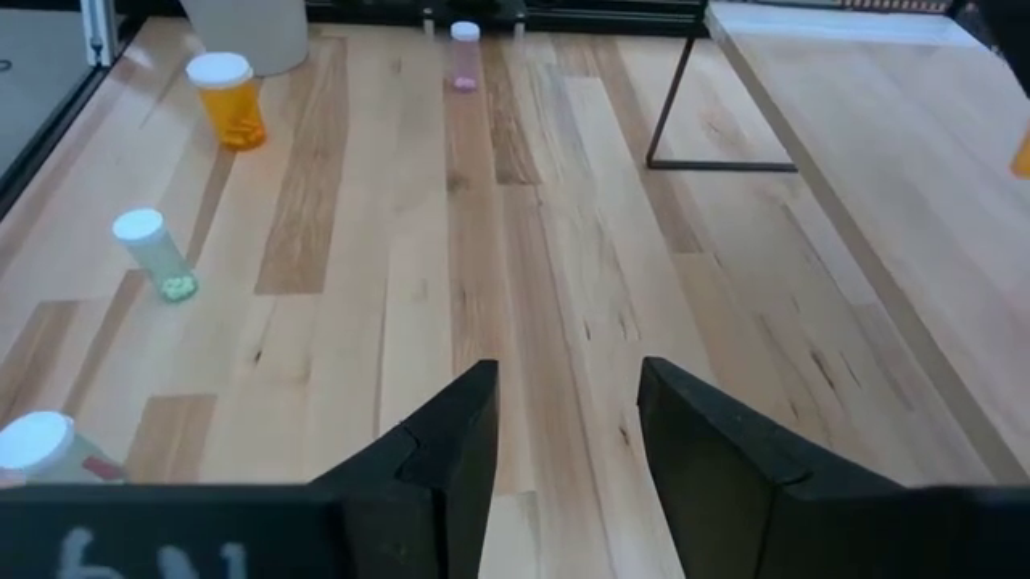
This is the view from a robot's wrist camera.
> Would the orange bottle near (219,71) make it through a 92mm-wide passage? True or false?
True
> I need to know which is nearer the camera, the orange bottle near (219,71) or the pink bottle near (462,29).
orange bottle
